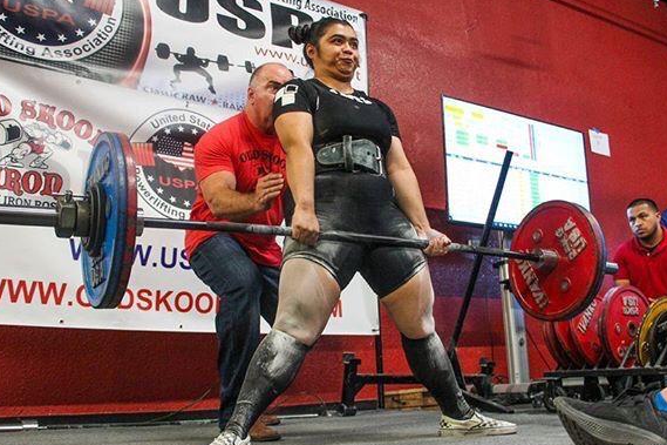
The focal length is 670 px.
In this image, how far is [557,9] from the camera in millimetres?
4952

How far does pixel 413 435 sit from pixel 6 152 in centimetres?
183

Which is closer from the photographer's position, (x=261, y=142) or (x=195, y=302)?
(x=261, y=142)

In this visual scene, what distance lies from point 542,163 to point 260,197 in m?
2.51

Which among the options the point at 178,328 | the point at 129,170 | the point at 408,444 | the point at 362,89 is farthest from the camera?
the point at 362,89

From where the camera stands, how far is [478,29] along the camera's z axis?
14.6 feet

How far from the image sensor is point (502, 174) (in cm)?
316

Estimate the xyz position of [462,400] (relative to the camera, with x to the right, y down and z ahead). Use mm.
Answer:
(399, 552, 2077)

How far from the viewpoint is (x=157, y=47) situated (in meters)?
3.05

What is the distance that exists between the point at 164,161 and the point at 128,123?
218mm

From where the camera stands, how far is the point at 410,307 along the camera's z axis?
191cm

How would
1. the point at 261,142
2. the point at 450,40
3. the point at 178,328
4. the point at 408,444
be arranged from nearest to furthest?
the point at 408,444, the point at 261,142, the point at 178,328, the point at 450,40

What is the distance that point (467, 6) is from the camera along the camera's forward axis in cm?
443

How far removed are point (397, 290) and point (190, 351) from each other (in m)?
1.46

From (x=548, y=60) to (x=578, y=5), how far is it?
651mm

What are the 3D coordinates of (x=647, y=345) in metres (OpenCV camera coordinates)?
(1.37, 0.54, 2.92)

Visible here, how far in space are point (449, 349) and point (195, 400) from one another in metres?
1.17

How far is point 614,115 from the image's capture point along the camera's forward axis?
5.11 m

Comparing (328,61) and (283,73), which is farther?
(283,73)

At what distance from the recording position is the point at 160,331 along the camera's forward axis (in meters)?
2.91

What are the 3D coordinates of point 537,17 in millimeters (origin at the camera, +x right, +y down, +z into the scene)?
(1447, -1455, 4794)

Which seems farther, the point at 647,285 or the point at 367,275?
the point at 647,285

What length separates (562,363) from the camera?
3.41 metres
